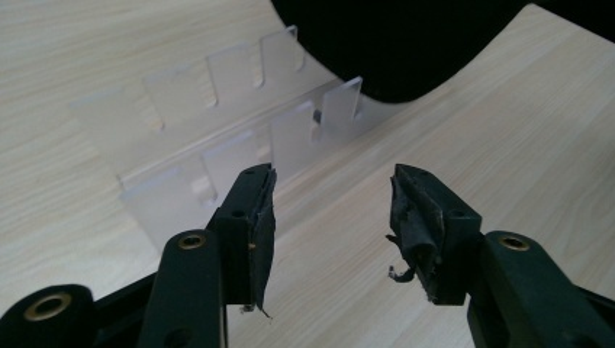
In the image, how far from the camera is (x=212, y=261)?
0.211 ft

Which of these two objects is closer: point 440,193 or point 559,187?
point 440,193

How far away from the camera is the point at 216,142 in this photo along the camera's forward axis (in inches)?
9.12

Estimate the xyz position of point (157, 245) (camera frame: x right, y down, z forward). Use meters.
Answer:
(-0.086, 0.041, 0.180)

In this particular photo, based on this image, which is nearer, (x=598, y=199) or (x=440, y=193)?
(x=440, y=193)

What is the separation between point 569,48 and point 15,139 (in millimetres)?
558

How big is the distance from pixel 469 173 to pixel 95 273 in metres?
0.26

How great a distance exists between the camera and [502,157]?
0.850 feet

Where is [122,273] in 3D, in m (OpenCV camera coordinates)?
(-0.105, 0.056, 0.178)

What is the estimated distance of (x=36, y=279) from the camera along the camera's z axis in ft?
0.56

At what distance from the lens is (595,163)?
0.27 m

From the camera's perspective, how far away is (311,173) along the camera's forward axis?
0.755ft

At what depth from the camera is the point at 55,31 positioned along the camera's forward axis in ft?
0.95

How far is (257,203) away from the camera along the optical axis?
0.08 metres

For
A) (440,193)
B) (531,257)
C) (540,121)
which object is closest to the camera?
(531,257)

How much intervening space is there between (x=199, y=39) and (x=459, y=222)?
30.6cm

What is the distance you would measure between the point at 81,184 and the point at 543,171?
344 mm
